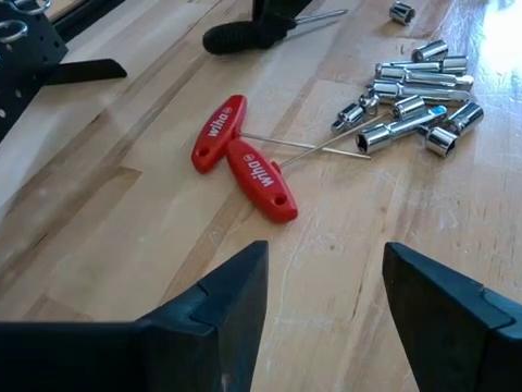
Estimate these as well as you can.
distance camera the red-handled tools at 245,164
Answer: 235 millimeters
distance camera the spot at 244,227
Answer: 221 millimeters
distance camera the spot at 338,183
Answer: 230 millimeters
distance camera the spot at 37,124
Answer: 335 millimeters
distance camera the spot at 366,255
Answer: 195 millimeters
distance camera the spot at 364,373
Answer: 158 millimeters
